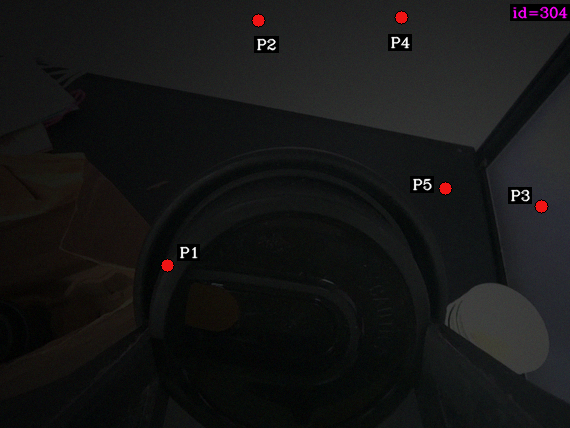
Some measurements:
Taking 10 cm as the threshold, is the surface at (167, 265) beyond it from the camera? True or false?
False.
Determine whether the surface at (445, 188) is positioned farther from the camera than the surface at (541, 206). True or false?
True.
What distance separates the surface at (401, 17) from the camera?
Somewhere near 56 cm.
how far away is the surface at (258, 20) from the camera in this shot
The depth is 61 cm.
